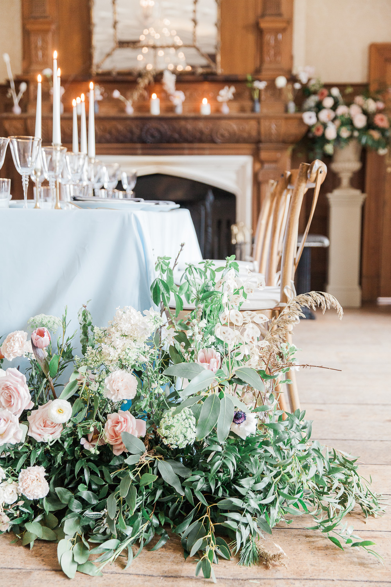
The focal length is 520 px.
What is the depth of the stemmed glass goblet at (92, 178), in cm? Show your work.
Edge pixels: (95, 157), (95, 195)
Real size: about 13.1 cm
Size in pixels = 195 - 157 = 38 px
Distance = focal length * real size / size in pixels = 520 * 13.1 / 38 = 179.3 cm
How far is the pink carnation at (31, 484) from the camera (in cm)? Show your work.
Edge pixels: (33, 466), (33, 499)
Real size: about 6.5 cm
Size in pixels = 499 - 466 = 33 px
Distance = focal length * real size / size in pixels = 520 * 6.5 / 33 = 102.4 cm
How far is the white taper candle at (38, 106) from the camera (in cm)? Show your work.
Edge pixels: (38, 75), (38, 137)
Real size: about 16.6 cm
Size in pixels = 137 - 75 = 62 px
Distance = focal length * real size / size in pixels = 520 * 16.6 / 62 = 139.2 cm
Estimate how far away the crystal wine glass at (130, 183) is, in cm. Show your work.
Edge pixels: (129, 169), (129, 197)
Real size: about 11.2 cm
Size in pixels = 197 - 169 = 28 px
Distance = focal length * real size / size in pixels = 520 * 11.2 / 28 = 208.0 cm
